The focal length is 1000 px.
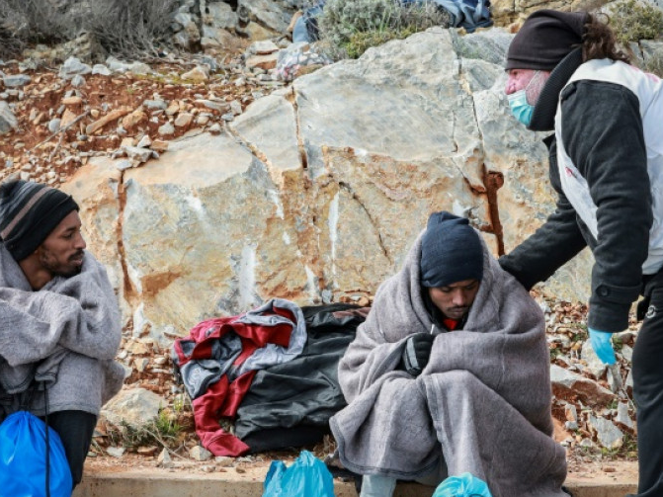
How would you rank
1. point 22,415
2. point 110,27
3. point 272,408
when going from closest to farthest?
point 22,415
point 272,408
point 110,27

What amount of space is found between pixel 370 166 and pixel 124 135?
1467 millimetres

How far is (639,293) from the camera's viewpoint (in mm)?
2869

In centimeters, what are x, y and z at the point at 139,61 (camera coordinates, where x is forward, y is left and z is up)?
(704, 133, 130)

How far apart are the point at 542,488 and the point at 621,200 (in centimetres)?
134

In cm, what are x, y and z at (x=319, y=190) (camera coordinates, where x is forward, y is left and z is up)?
(545, 6, 32)

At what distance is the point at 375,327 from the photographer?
11.9ft

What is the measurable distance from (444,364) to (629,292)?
0.85 m

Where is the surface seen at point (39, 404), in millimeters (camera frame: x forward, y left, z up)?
(3570, 1022, -546)

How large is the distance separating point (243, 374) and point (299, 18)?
14.0ft

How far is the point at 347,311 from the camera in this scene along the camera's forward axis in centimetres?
467

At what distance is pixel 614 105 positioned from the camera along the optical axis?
2.62 metres

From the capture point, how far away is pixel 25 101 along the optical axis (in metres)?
6.29

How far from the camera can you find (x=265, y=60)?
7.11m

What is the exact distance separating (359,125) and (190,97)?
3.69ft

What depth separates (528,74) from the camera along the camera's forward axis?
2.96 metres

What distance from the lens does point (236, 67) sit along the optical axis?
7.07 m

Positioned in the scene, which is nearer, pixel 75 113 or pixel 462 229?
pixel 462 229

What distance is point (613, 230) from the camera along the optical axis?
2.59 meters

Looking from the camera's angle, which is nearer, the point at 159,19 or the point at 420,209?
the point at 420,209

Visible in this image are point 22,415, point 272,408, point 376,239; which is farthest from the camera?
point 376,239

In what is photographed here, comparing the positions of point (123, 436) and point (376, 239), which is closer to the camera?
point (123, 436)

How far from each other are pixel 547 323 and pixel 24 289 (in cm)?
260
